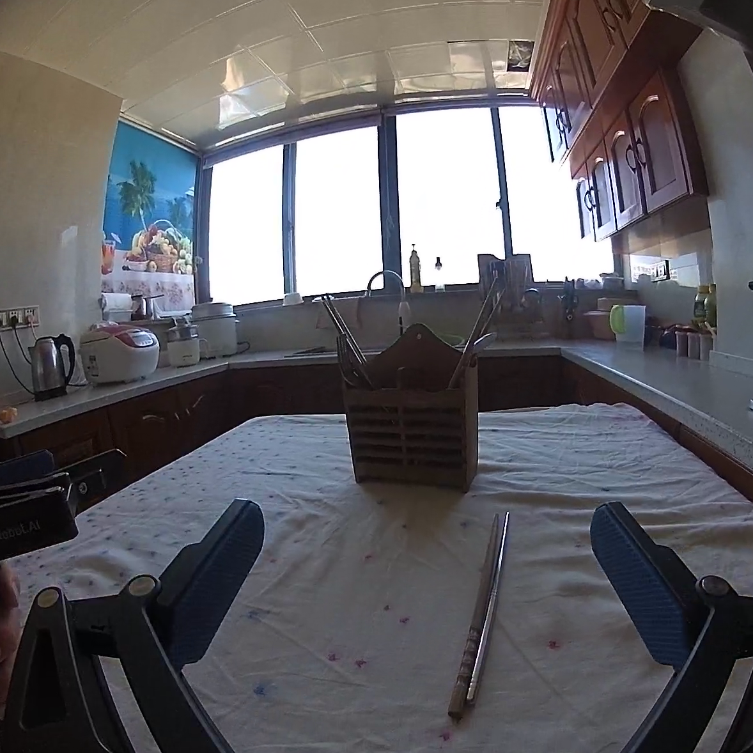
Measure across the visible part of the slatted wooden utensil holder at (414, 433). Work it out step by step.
Physical span ~ 19.1 cm
Edge pixels: (410, 326), (410, 483)
Span in the image = 483 - 326 = 157 px
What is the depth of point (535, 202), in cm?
202.5
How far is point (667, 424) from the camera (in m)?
0.588
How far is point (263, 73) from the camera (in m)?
1.414
